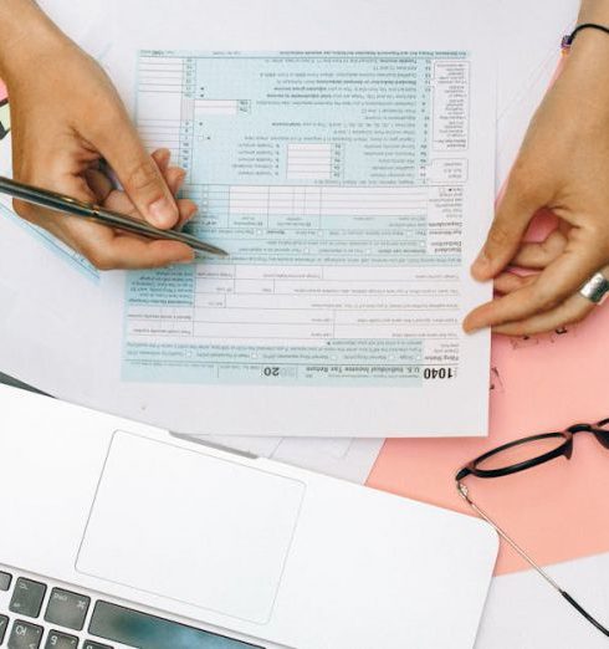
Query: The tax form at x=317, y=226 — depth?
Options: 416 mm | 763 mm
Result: 763 mm
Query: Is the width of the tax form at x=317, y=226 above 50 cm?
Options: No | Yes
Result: No
